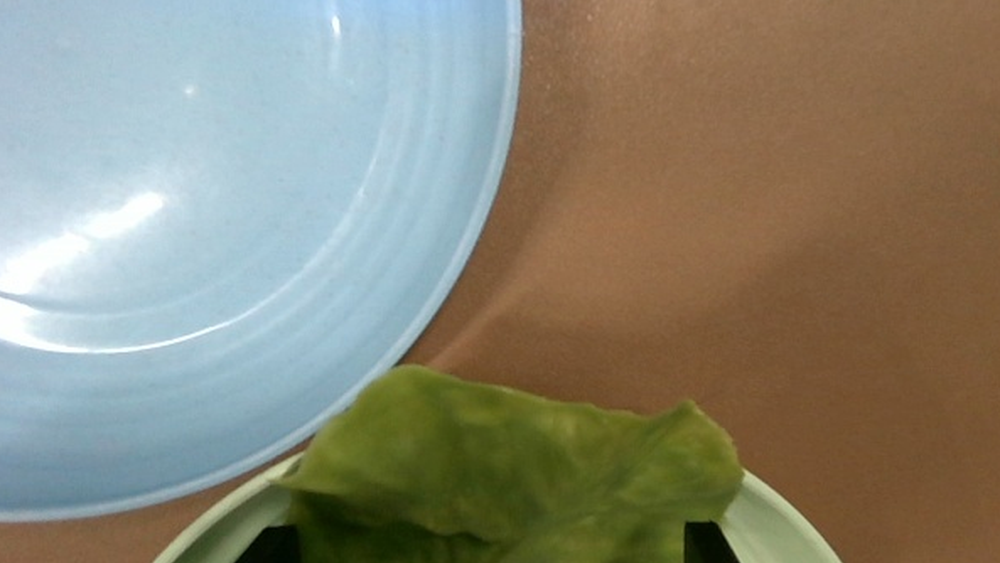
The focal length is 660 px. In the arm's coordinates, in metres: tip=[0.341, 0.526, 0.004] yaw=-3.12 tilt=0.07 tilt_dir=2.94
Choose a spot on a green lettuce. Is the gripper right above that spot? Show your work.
Green lettuce: at (489, 528)
Going straight down, the gripper lands at: (493, 533)
Gap right in the picture ≈ -0.001 m
Gap up in the picture ≈ 0.009 m
Picture right, in the arm's axes = (cos(yaw), sin(yaw)) = (cos(-3.12), sin(-3.12)) = (-1.000, -0.022)
Picture up, in the arm's axes = (-sin(yaw), cos(yaw)) = (0.022, -1.000)
Move = gap right × picture right + gap up × picture up = -0.001 × (-1.000, -0.022) + 0.009 × (0.022, -1.000) = (0.001, -0.009) m
New position = tip + move = (0.341, 0.526) + (0.001, -0.009) = (0.342, 0.517) m
Length of the move = √(0.001² + (-0.009)²) = 0.009 m
Lined up (within 0.02 m)? 0.009 < 0.02, so yes
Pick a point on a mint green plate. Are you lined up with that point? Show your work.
Mint green plate: at (790, 562)
Going straight down, the gripper lands at: (493, 533)
Gap right in the picture ≈ 0.071 m
Gap up in the picture ≈ -0.005 m
Picture right, in the arm's axes = (cos(yaw), sin(yaw)) = (cos(-3.12), sin(-3.12)) = (-1.000, -0.022)
Picture up, in the arm's axes = (-sin(yaw), cos(yaw)) = (0.022, -1.000)
Move = gap right × picture right + gap up × picture up = 0.071 × (-1.000, -0.022) + (-0.005) × (0.022, -1.000) = (-0.071, 0.003) m
New position = tip + move = (0.341, 0.526) + (-0.071, 0.003) = (0.270, 0.529) m
Length of the move = √((-0.071)² + 0.003²) = 0.071 m
Lined up (within 0.02 m)? 0.071 ≥ 0.02, so no
